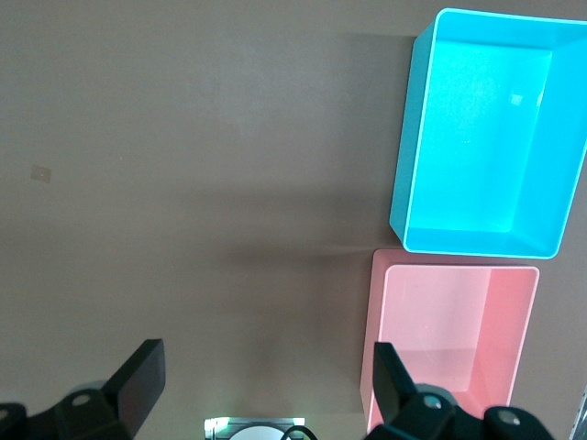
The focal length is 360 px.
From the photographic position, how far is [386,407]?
12.7 centimetres

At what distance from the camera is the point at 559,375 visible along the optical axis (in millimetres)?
706

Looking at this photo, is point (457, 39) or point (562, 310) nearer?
point (457, 39)

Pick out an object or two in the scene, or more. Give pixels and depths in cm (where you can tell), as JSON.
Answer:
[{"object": "pink tub", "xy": [374, 336]}, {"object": "blue bin", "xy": [407, 156], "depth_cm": 52.4}]

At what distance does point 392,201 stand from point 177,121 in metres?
0.369

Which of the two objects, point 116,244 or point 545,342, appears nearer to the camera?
point 116,244

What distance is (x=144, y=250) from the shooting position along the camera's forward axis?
1.956 feet

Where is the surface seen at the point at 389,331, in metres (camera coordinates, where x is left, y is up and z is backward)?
(-0.174, -0.204, -0.657)

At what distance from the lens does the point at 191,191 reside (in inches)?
22.66

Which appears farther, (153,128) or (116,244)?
(116,244)

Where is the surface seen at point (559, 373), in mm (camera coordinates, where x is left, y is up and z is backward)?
(-528, -305, -705)

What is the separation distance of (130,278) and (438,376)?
60.6cm

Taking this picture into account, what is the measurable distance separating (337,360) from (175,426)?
34.4 centimetres

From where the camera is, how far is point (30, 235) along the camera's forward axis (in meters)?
0.579

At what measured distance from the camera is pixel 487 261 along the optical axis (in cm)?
57.1

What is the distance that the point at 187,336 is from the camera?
641 mm

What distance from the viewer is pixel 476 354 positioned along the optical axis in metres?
0.677

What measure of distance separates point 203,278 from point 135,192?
7.10 inches
